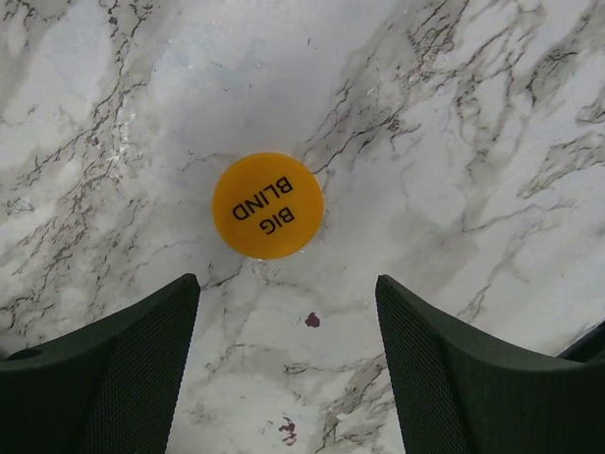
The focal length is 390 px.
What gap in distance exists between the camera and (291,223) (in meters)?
0.17

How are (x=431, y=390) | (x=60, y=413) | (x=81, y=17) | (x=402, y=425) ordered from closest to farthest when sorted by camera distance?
(x=60, y=413) < (x=431, y=390) < (x=402, y=425) < (x=81, y=17)

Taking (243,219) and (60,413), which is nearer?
(60,413)

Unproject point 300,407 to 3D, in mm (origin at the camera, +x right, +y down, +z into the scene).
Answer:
(-1, 107, 225)

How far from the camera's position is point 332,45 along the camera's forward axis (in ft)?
0.50

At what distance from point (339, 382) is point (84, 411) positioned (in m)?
0.17

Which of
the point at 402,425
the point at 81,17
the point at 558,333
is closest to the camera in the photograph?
the point at 402,425

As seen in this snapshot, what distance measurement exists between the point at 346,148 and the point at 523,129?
3.30 inches

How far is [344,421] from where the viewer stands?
23.4 cm

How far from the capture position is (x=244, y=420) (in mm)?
222

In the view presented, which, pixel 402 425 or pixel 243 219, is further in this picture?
pixel 243 219

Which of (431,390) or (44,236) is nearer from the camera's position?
(431,390)

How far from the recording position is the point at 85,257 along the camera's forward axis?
171mm

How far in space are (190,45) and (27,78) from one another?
60mm

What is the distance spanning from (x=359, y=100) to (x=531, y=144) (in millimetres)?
87

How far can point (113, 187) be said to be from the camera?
0.526 feet

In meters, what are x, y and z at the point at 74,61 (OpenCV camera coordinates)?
(-0.084, -0.061, 0.141)

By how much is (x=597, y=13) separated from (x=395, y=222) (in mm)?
119

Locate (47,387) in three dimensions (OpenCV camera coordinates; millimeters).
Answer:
(-42, 26, 62)

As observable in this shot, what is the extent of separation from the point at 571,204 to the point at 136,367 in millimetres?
211

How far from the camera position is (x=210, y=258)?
0.588 ft

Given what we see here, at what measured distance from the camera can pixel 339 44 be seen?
0.496ft

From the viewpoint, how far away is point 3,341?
18.1 centimetres
